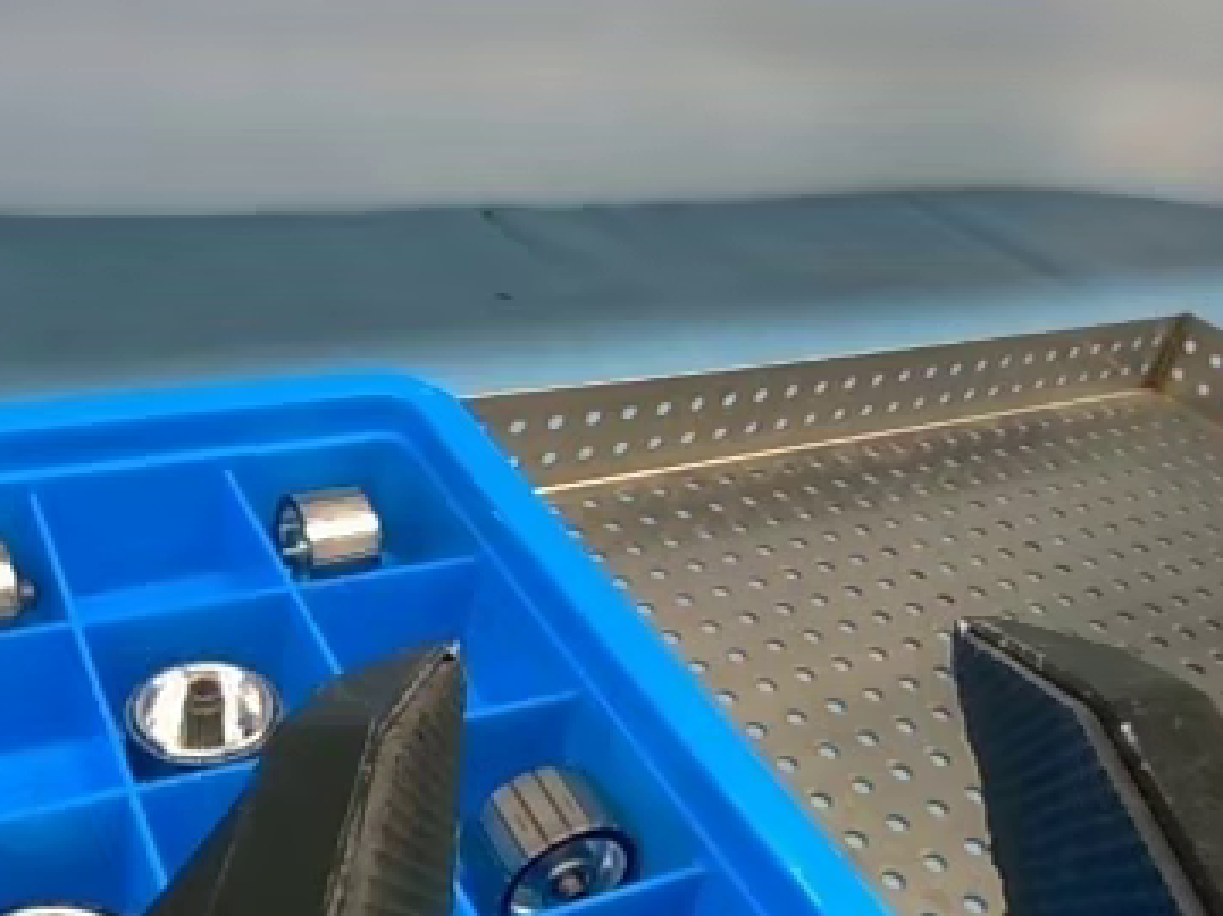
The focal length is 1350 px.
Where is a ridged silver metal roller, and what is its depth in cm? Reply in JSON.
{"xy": [556, 842], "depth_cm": 28.9}
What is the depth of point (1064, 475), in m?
0.557
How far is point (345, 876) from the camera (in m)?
0.073
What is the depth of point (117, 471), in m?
0.367
